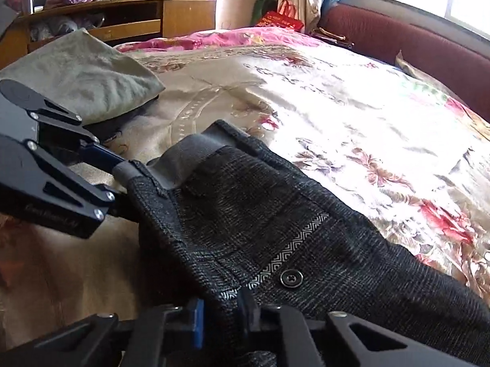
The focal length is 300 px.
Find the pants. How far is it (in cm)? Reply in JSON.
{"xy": [305, 241], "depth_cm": 19.8}
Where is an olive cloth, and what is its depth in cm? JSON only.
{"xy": [83, 72], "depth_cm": 34.8}
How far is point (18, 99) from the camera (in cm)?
16.1
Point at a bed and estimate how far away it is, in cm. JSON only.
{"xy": [365, 121], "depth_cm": 46.2}
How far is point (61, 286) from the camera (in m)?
0.173
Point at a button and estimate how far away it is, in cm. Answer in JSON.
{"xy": [290, 277], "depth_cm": 18.3}
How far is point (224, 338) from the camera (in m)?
0.137
